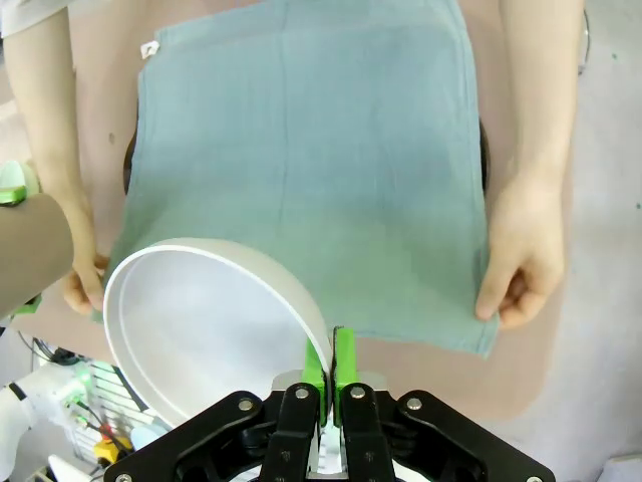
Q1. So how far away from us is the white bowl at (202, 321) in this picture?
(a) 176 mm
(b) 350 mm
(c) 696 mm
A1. a

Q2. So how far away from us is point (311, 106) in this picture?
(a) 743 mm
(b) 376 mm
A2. b

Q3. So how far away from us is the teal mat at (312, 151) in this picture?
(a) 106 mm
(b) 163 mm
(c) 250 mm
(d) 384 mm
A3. d

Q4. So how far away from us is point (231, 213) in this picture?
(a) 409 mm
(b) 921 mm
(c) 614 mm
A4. a

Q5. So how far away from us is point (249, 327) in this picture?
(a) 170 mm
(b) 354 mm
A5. a

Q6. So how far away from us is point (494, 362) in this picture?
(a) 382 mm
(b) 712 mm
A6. a

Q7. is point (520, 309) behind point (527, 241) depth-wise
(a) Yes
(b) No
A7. a

